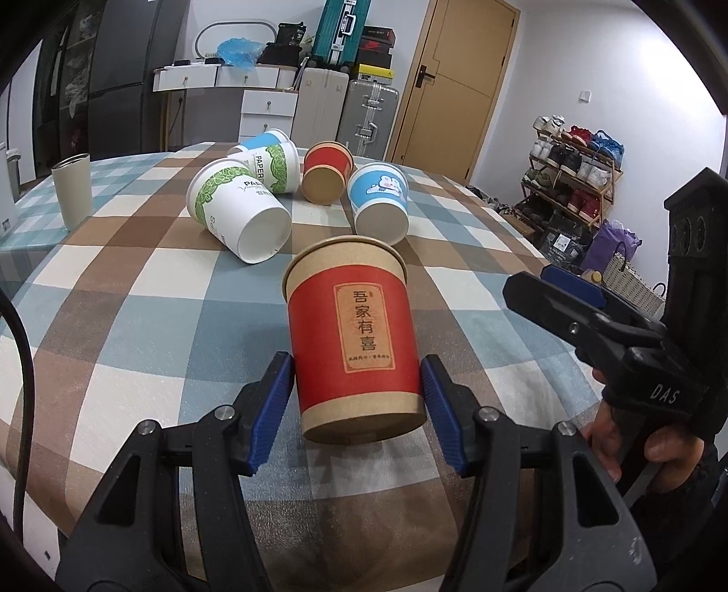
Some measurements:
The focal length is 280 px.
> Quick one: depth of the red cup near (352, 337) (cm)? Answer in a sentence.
The red cup near (352, 337) is at a depth of 10.8 cm.
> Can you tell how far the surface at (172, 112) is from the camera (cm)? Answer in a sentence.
The z-distance from the camera to the surface at (172, 112) is 165.8 cm.
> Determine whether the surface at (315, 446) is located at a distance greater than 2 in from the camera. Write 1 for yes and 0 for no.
1
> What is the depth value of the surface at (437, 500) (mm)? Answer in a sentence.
The surface at (437, 500) sits 115 mm from the camera.
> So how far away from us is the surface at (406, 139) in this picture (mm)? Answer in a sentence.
Seen from the camera, the surface at (406, 139) lies at a depth of 2482 mm.
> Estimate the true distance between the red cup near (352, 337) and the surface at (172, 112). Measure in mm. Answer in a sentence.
The red cup near (352, 337) and the surface at (172, 112) are 2692 mm apart.
